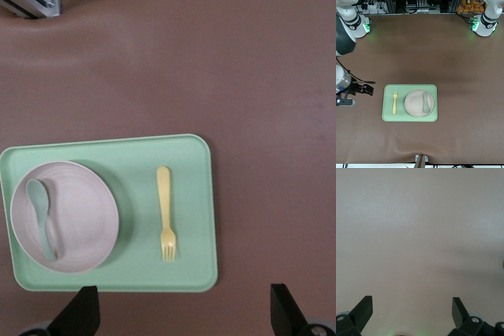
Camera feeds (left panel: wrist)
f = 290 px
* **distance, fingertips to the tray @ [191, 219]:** 13 inches
